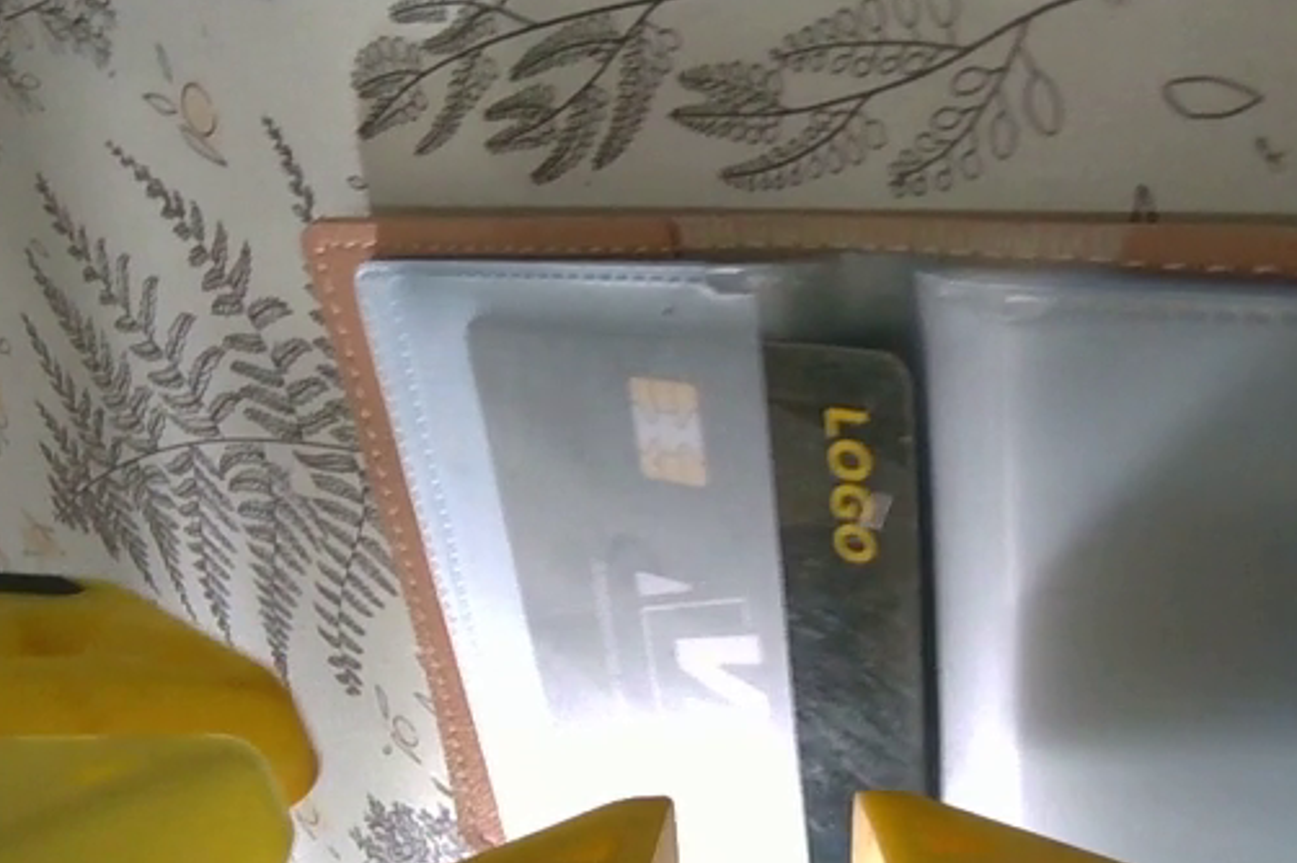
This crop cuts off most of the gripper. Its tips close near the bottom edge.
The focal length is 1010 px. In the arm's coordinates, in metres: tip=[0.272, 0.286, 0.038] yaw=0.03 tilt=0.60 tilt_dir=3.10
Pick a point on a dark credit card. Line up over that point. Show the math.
Dark credit card: at (840, 401)
Spot straight below the gripper: (851, 749)
Error right in the image ≈ -0.001 m
Error up in the image ≈ 0.038 m
Image right, in the arm's axes = (cos(yaw), sin(yaw)) = (cos(0.03), sin(0.03)) = (1.000, 0.030)
Image up, in the arm's axes = (-sin(yaw), cos(yaw)) = (-0.030, 1.000)
Move = error right × image right + error up × image up = -0.001 × (1.000, 0.030) + 0.038 × (-0.030, 1.000) = (-0.002, 0.038) m
New position = tip + move = (0.272, 0.286) + (-0.002, 0.038) = (0.270, 0.324) m
Distance to move = √((-0.002)² + 0.038²) = 0.038 m
Already lined up (within 0.02 m)? 0.038 ≥ 0.02, so no
